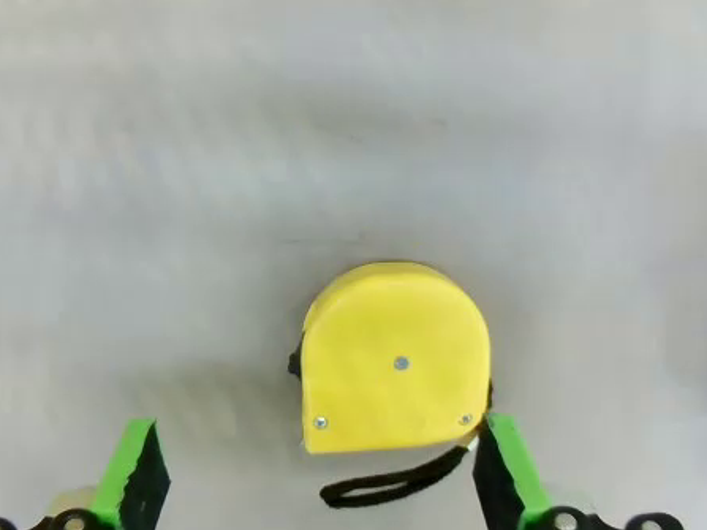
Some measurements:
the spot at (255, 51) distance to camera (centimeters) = 16.8
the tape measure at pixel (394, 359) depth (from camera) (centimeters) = 16.9
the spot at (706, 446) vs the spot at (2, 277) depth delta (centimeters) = 3.9
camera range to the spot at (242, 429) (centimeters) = 19.4
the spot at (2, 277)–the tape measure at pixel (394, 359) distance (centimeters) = 13.8
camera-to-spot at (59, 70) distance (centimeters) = 16.3
